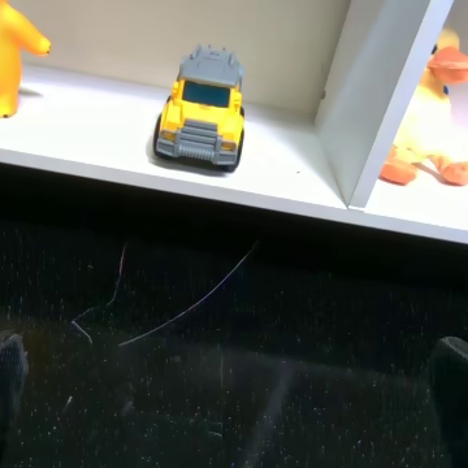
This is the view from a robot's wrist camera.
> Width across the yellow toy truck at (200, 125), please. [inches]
2 inches, roughly.
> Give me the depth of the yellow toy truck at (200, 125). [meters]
Approximately 0.28 meters.
